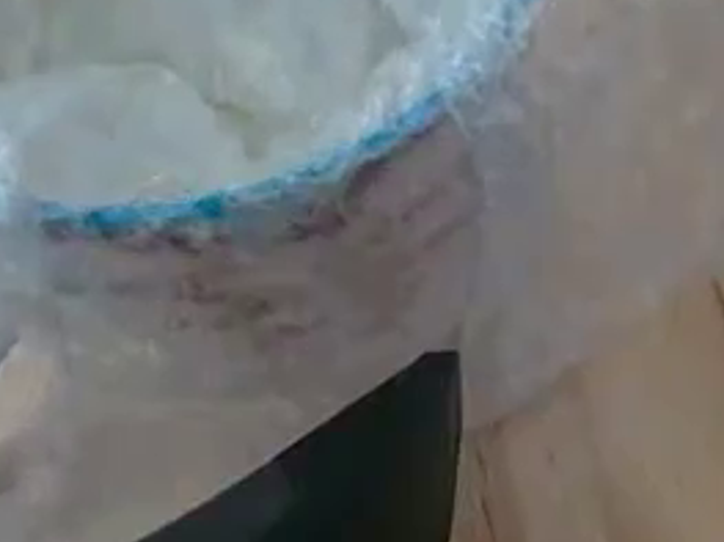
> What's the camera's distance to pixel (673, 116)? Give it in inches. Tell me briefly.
Along the camera's viewing axis, pixel (673, 116) is 7.9 inches out.
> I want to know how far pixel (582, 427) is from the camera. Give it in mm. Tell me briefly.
The depth of pixel (582, 427) is 184 millimetres.
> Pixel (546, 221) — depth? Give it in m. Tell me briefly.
Pixel (546, 221) is at a depth of 0.193 metres.
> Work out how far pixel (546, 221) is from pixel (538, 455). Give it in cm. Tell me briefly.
The real-world distance between pixel (546, 221) and pixel (538, 455) is approximately 5.0 centimetres.
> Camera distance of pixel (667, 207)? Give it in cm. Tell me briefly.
From the viewpoint of this photo, pixel (667, 207) is 19.6 centimetres away.
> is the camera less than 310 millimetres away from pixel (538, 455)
yes
